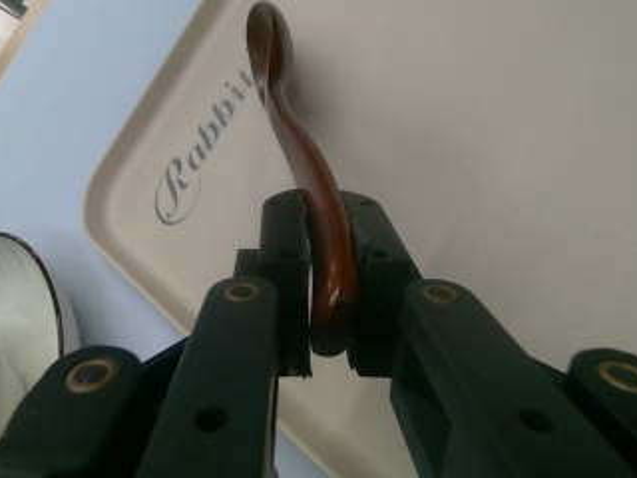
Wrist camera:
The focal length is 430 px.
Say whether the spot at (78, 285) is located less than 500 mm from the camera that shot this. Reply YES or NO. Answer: YES.
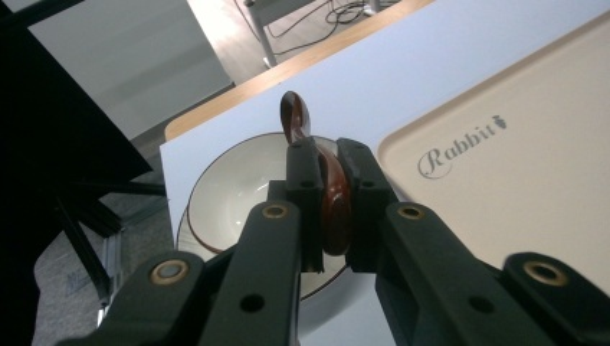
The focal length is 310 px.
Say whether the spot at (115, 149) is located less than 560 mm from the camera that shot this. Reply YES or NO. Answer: NO.
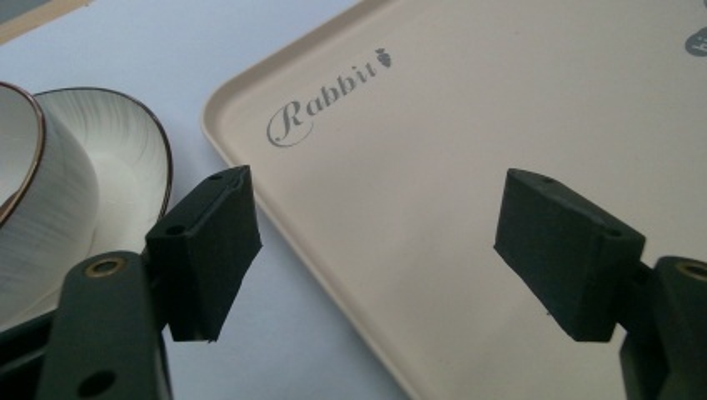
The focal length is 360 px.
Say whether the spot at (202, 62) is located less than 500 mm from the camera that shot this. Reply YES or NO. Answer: YES.
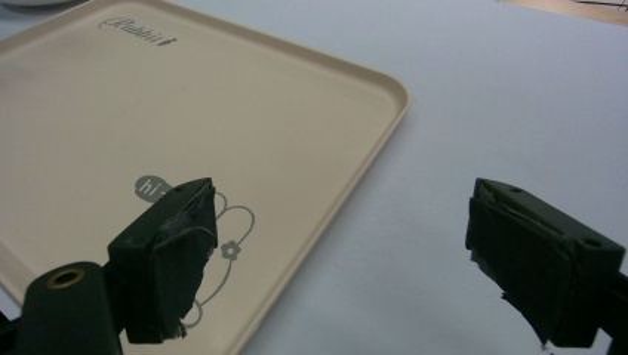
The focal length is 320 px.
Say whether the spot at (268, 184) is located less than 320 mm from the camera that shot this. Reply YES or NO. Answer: YES.
